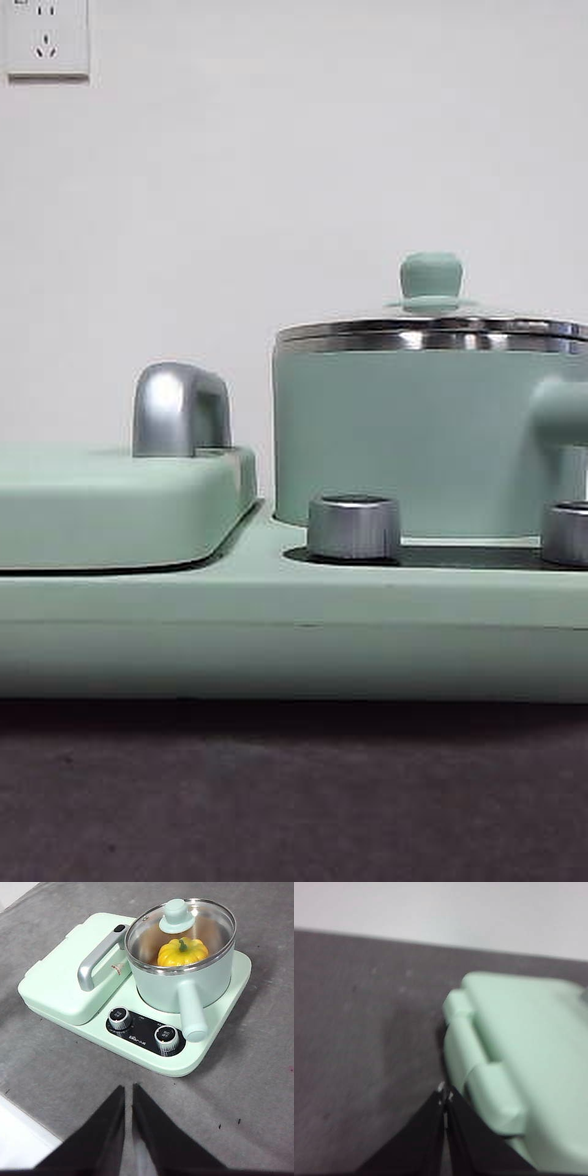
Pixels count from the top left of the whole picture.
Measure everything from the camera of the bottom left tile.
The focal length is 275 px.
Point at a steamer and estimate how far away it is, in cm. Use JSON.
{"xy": [183, 983], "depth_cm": 36.8}
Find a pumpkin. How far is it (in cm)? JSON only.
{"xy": [183, 951], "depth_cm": 42.8}
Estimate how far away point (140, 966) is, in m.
0.38
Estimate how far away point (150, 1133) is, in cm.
8.1
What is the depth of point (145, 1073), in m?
0.44
